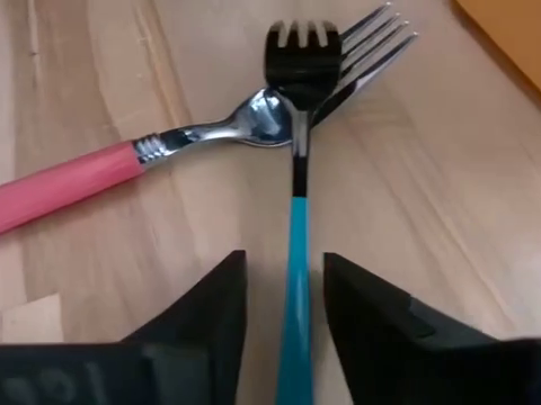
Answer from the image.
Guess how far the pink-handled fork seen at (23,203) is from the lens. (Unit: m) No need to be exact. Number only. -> 0.11
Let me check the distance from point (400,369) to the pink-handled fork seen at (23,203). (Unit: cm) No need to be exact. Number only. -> 11
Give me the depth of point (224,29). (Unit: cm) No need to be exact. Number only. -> 15
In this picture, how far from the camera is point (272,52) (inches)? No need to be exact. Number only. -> 4
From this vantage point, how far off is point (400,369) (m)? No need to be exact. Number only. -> 0.06
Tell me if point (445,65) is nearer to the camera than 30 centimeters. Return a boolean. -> True
